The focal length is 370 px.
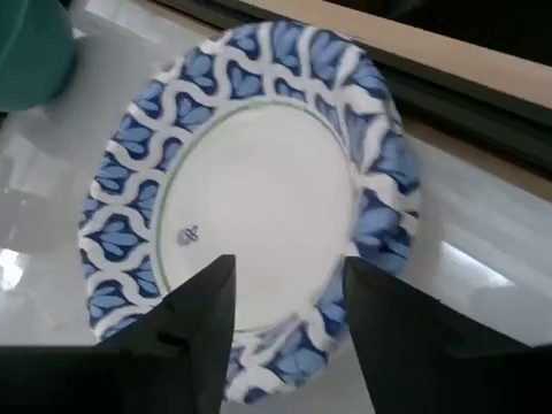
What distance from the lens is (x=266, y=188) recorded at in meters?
0.22

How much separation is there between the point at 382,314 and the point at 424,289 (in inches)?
4.10

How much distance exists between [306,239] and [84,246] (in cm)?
13.0

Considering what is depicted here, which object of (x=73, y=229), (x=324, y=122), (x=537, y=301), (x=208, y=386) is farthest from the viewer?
(x=73, y=229)

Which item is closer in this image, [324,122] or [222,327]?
[222,327]

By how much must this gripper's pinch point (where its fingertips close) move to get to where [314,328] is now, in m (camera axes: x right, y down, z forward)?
(0.011, 0.027, 0.034)

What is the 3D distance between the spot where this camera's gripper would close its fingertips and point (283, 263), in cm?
9.1

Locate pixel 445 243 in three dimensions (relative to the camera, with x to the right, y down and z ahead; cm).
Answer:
(7.7, 1.6, 17.4)

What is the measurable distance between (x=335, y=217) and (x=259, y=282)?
5.4 cm

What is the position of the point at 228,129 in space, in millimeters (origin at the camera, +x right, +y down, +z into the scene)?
(-31, -50, 237)

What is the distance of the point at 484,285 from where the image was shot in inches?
6.40

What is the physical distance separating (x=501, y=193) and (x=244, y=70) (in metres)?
0.14

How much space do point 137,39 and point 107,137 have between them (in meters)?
0.10

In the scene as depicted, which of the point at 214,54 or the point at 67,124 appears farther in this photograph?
the point at 67,124

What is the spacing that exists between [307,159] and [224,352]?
14.3cm

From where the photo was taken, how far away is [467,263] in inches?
6.61

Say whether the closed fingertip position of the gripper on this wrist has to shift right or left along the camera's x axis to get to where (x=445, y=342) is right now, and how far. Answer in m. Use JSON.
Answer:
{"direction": "right", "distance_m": 0.024}

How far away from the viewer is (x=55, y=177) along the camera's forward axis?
357 mm

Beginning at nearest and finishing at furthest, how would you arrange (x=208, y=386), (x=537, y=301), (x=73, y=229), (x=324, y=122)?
(x=208, y=386) → (x=537, y=301) → (x=324, y=122) → (x=73, y=229)

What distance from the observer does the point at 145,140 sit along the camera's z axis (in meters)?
0.23

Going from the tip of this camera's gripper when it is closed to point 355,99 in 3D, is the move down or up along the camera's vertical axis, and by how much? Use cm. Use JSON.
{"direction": "up", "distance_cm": 6.4}

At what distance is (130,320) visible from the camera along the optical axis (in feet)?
0.62

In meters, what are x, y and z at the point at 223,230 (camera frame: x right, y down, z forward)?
(-0.032, 0.014, 0.227)

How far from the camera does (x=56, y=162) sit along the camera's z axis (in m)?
0.36

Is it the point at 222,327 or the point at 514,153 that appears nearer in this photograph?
the point at 222,327

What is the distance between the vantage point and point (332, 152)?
20.1cm

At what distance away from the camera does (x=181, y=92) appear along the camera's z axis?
0.741 feet
